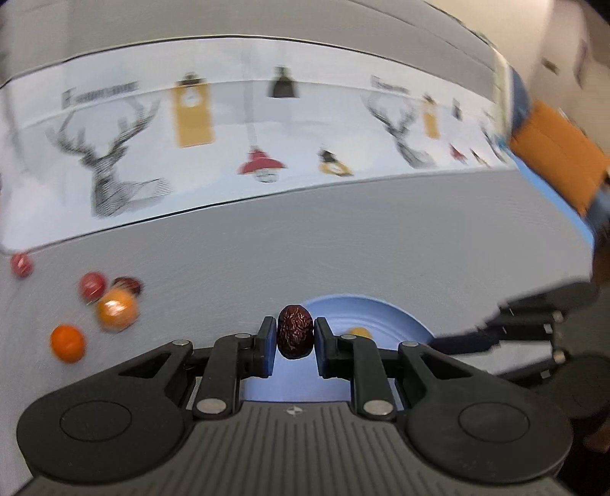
What is the range offset of pixel column 400, row 367 behind pixel column 247, row 458?
A) 72 mm
B) 117 mm
C) 44 mm
C
distance from camera to pixel column 289, row 138?
A) 488 mm
B) 874 mm
C) 1567 mm
A
Given pixel column 517, row 155 and pixel column 160, row 321, return the one farther from the camera.
A) pixel column 517, row 155
B) pixel column 160, row 321
A
What's the range from the camera to pixel column 424, row 160?
A) 627 mm
B) 338 mm
A
